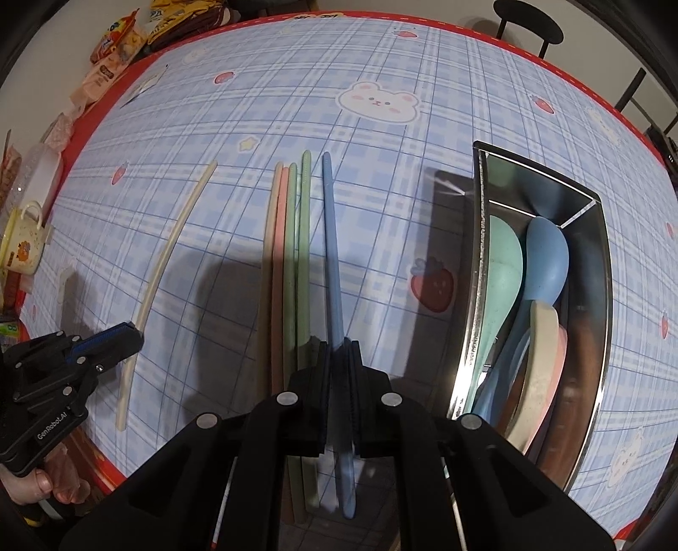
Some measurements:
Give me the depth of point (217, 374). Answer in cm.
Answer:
13.5
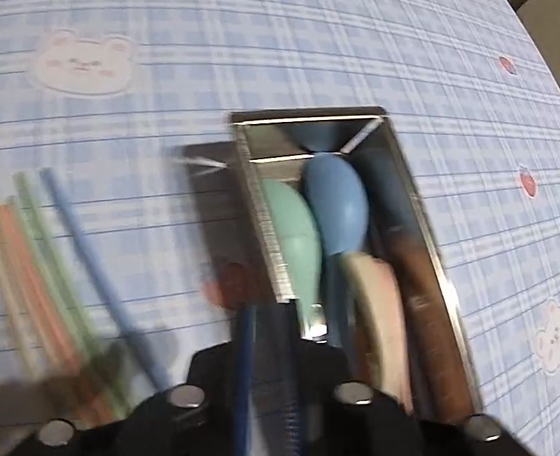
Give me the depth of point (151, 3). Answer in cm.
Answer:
24.1
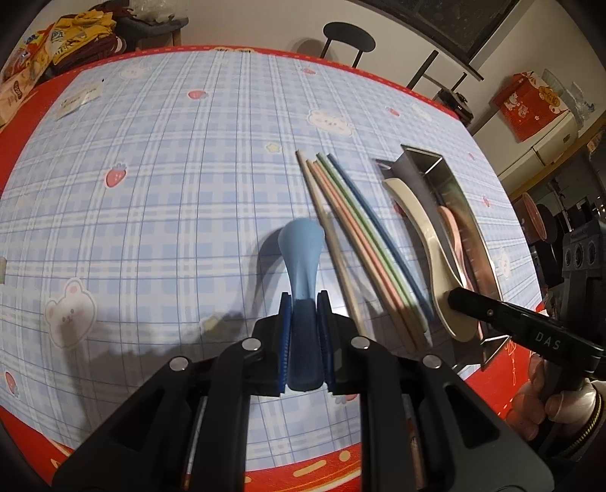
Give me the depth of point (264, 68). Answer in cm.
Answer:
32.0
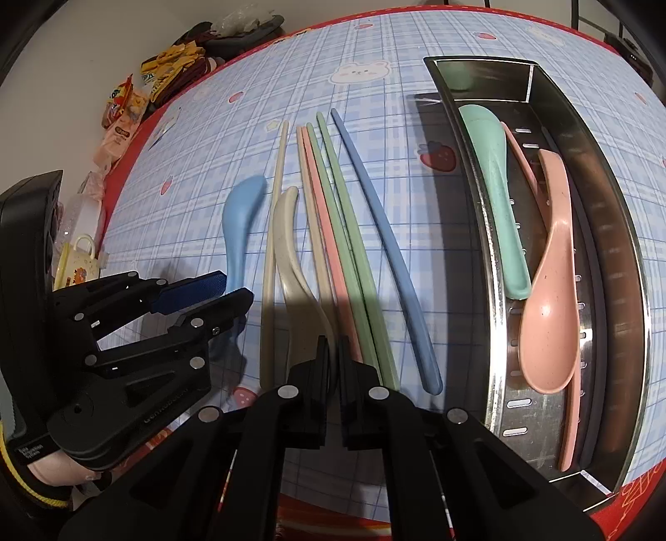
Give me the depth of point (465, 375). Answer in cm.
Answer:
10.9
